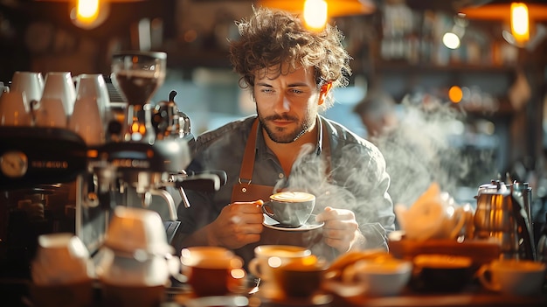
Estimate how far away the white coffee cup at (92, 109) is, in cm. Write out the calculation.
Opposite edges: (98, 73), (86, 143)
Actual size ≈ 20.7 cm
Size in pixels = √((98 − 86)² + (143 − 73)²) = 71 px
Focal length ≈ 700 px
Distance from the camera = focal length × actual size ÷ size in pixels = 700 × 20.7 ÷ 71 = 204.1 cm
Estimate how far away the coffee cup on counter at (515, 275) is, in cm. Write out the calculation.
Opposite edges: (477, 274), (543, 279)
Actual size ≈ 17.0 cm
Size in pixels = √((543 − 477)² + (279 − 274)²) = 66 px
Distance from the camera = focal length × actual size ÷ size in pixels = 700 × 17.0 ÷ 66 = 180.3 cm
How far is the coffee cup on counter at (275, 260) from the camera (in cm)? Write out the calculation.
Opposite edges: (254, 253), (311, 253)
Actual size ≈ 15.2 cm
Size in pixels = 311 − 254 = 57 px
Distance from the camera = focal length × actual size ÷ size in pixels = 700 × 15.2 ÷ 57 = 186.7 cm
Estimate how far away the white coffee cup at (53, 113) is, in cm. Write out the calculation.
Opposite edges: (34, 117), (67, 116)
Actual size ≈ 9.5 cm
Size in pixels = √((67 − 34)² + (117 − 116)²) = 33 px
Distance from the camera = focal length × actual size ÷ size in pixels = 700 × 9.5 ÷ 33 = 201.5 cm
